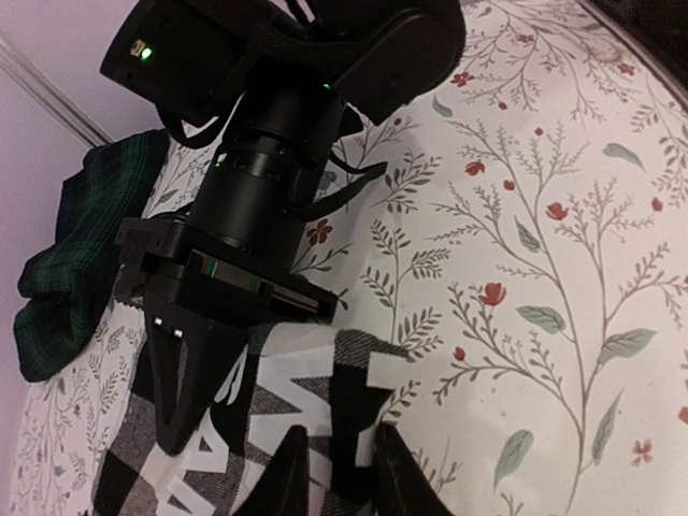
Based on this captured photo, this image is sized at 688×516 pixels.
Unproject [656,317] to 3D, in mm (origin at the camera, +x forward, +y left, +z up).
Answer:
(116, -136, -28)

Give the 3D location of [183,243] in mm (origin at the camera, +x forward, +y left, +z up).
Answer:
(113, 52, 3)

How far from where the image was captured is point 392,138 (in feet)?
0.82

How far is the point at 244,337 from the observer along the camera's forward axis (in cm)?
13.5

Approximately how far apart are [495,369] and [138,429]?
0.18 meters

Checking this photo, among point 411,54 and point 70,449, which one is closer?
point 411,54

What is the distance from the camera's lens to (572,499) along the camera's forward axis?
0.10 meters

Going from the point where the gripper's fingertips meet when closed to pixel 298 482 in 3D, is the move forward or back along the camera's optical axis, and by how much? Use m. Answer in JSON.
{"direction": "back", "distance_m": 0.022}

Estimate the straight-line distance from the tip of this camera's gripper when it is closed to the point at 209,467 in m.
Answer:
0.07

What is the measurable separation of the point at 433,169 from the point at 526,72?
0.377ft

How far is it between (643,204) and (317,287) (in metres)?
0.17

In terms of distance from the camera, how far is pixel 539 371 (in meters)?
0.13

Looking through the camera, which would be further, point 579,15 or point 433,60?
point 579,15

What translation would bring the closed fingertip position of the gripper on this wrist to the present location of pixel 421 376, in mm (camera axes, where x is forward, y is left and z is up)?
(63, -36, -4)

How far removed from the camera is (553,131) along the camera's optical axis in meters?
0.19

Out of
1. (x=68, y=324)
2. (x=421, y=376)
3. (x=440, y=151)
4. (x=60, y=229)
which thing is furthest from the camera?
(x=60, y=229)

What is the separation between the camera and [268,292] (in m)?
0.14

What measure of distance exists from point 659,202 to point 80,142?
765 millimetres

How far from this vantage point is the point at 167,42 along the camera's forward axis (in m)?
0.12

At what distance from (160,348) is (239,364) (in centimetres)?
4.7

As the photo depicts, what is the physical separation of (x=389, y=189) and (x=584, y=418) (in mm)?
167

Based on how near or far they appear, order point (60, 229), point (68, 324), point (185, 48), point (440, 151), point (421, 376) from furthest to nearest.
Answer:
point (60, 229), point (68, 324), point (440, 151), point (421, 376), point (185, 48)

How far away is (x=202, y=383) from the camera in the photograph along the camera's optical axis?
5.13 inches

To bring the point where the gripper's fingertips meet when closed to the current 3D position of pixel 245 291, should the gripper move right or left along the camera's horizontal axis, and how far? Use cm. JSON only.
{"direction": "left", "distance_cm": 3.6}

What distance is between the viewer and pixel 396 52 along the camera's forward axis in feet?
0.42

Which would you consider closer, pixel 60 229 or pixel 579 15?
pixel 579 15

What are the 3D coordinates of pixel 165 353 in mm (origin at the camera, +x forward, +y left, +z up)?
(152, 81, -46)
